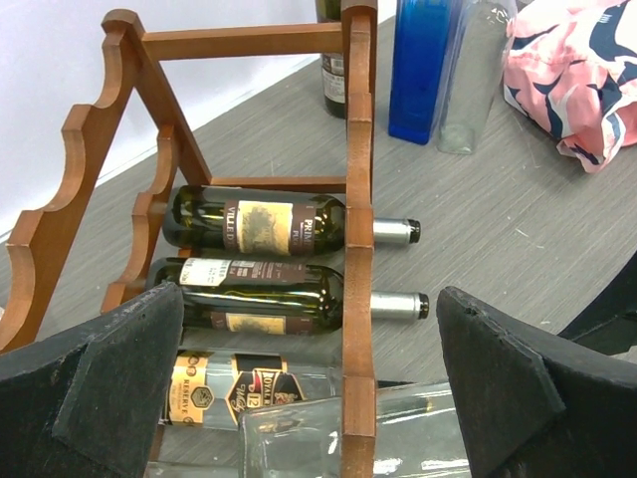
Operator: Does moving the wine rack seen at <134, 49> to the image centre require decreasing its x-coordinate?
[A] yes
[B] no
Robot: B
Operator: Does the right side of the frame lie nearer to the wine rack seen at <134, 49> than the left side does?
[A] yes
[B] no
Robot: B
